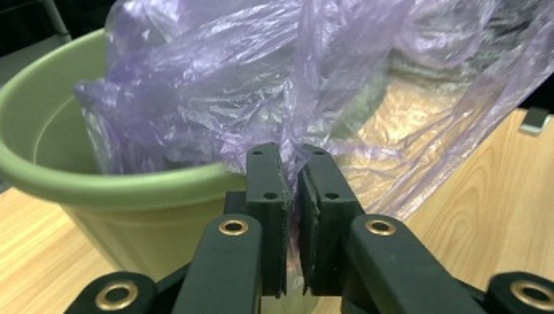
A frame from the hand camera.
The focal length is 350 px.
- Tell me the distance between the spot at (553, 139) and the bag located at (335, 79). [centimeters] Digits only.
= 43.3
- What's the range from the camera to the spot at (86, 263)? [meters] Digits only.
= 0.330
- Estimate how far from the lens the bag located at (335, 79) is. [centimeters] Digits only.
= 11.8
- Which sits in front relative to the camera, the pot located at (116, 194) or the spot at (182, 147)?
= pot located at (116, 194)
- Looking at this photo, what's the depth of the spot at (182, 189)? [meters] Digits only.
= 0.119
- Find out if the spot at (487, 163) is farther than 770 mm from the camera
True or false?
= False.
